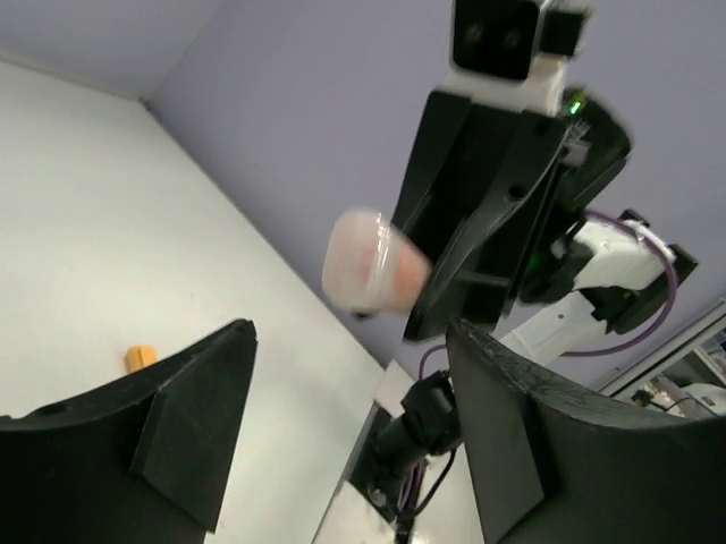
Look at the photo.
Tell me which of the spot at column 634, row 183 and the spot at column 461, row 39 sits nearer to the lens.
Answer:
spot at column 461, row 39
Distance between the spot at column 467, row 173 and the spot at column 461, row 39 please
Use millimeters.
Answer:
66
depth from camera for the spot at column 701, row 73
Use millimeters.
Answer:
704
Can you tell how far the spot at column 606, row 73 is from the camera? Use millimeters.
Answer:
733
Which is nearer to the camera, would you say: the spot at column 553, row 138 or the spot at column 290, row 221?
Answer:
spot at column 553, row 138
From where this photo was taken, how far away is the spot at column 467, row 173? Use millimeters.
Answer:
204
